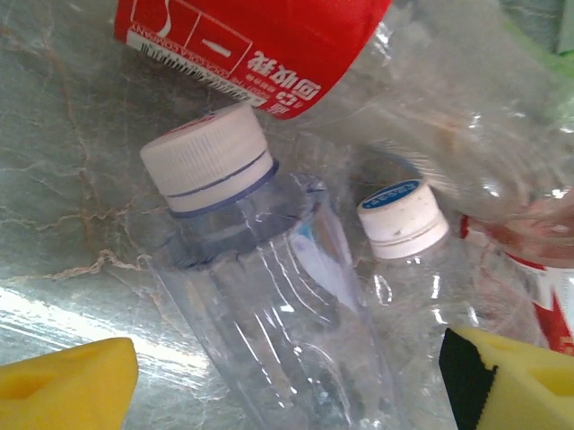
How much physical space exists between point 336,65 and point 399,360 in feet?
0.56

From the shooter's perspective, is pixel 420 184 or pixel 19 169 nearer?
pixel 19 169

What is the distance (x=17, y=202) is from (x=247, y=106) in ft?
0.25

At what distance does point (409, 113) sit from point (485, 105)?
3.6 cm

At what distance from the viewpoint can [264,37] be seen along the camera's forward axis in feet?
0.23

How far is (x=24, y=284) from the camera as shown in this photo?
112mm

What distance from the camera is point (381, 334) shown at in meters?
0.18

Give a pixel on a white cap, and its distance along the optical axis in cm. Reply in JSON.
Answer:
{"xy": [211, 160], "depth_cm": 8.3}

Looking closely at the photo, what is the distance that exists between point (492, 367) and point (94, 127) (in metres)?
0.12

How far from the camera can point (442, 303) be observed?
19.4cm

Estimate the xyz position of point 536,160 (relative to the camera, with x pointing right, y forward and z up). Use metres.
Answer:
(0.092, 0.126, 0.020)

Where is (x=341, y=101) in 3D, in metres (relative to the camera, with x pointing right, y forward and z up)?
(0.014, 0.084, 0.027)

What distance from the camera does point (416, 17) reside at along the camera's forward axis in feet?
0.26

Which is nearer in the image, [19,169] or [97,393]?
[97,393]

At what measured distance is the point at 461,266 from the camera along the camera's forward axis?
7.55 inches

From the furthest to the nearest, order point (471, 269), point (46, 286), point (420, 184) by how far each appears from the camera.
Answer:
point (471, 269)
point (420, 184)
point (46, 286)

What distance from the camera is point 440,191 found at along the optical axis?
0.14m

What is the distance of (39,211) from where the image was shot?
0.11 meters
